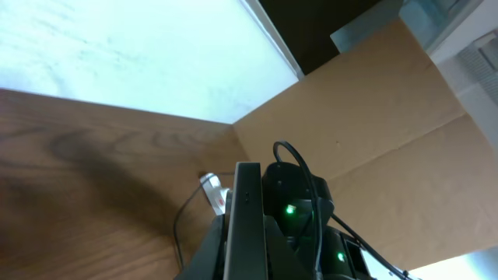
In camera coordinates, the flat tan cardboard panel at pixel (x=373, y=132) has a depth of 919 millimeters.
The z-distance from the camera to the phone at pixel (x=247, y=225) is 79 millimeters.
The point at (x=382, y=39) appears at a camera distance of 903 millimeters.
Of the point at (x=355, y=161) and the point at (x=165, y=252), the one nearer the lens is the point at (x=165, y=252).
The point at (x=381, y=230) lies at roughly 917 millimeters from the camera.
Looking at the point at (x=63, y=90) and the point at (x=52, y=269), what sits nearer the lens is the point at (x=52, y=269).
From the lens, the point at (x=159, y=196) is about 547 millimeters away.
